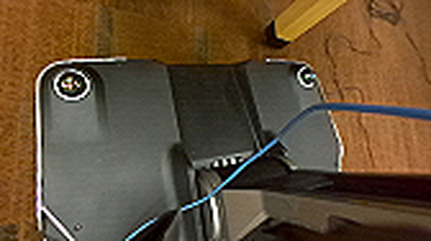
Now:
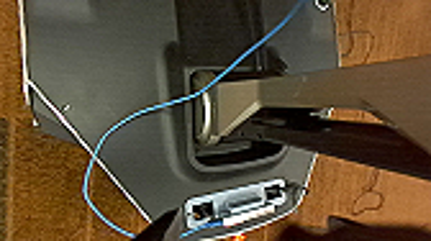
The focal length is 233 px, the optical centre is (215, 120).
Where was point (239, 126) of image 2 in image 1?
[249, 234]
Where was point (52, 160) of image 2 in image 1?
out of view
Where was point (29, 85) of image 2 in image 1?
[42, 211]
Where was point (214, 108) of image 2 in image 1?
[222, 213]
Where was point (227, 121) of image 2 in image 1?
[236, 229]
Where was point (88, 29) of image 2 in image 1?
[97, 146]
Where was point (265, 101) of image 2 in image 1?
[271, 213]
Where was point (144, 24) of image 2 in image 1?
[148, 132]
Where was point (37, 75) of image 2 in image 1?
[49, 198]
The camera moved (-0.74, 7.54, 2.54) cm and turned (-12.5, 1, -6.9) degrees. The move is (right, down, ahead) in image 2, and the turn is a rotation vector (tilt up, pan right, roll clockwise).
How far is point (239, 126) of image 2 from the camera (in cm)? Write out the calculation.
Same point in image 1: (249, 234)
Lens distortion: small
Without the rotation = (249, 234) rotated by (12.5, -1, 6.9) degrees = (232, 179)
Parallax in y = 179 - 126 = 53 px
Pixels from centre = 179 - 120 = 59 px
Depth = (focal length · move down - pixels from centre · move ahead) / parallax = (233 · 7.54 - 59 · 2.54) / 53 = (1756.82 - 149.86) / 53 = 1606.96 / 53 = 30.3 cm
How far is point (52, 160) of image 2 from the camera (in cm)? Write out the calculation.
Same point in image 1: out of view, so can't triangulate
Depth by eye ≈ 62.1 cm
